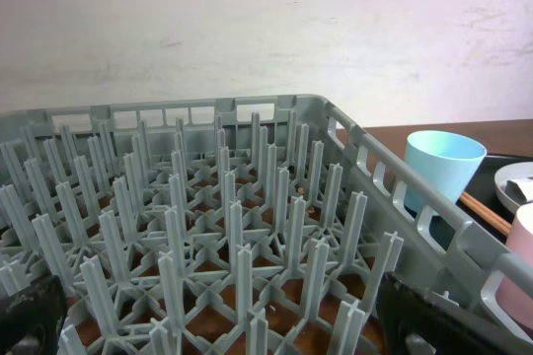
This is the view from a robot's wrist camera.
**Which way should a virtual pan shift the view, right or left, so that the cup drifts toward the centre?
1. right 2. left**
1

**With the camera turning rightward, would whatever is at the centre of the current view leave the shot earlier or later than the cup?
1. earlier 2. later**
1

